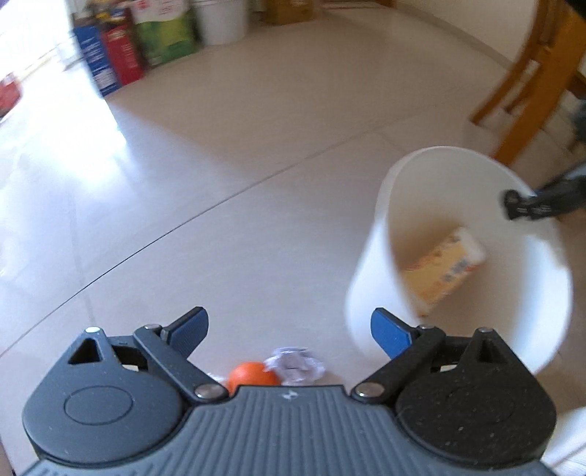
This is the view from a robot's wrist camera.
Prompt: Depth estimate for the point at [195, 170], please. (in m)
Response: 0.559 meters.

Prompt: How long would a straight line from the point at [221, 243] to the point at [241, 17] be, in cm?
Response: 102.5 centimeters.

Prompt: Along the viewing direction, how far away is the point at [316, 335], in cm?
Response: 39.9 centimeters.

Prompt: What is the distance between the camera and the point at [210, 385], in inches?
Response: 2.5 inches.

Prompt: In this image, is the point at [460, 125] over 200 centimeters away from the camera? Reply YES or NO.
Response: NO.

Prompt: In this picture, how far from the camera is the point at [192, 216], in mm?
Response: 505 millimeters.

